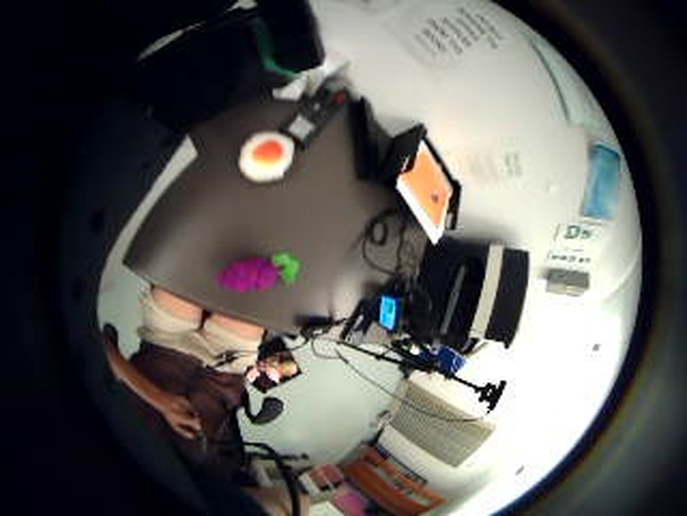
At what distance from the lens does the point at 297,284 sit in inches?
15.01

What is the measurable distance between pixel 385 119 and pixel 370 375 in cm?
233.2

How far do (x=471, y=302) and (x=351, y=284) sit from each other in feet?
2.55

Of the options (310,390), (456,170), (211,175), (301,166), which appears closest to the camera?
(211,175)

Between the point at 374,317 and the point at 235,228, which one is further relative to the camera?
the point at 374,317

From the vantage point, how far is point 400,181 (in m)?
0.43

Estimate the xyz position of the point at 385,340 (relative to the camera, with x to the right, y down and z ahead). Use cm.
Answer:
(15.0, 37.7, 59.8)

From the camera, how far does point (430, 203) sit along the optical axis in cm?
52.2

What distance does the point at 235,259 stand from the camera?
299 millimetres

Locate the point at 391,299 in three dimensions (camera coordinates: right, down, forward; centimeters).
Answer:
(13.6, 16.2, 48.9)

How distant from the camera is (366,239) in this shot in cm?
50.1

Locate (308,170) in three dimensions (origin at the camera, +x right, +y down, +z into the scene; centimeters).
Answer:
(-10.4, -20.1, 38.7)

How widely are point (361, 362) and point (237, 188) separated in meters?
2.02

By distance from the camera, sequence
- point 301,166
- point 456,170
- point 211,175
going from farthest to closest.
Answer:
1. point 456,170
2. point 301,166
3. point 211,175

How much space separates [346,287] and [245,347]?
35.5 centimetres

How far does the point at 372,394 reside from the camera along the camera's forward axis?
168.4 centimetres

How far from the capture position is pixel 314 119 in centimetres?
36.0

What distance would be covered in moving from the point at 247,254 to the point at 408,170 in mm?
457

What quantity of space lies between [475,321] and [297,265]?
811mm

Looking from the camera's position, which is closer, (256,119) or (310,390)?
(256,119)

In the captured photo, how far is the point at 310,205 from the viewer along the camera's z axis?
0.39m

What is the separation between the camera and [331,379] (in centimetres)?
140.1

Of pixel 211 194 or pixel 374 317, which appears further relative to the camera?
pixel 374 317
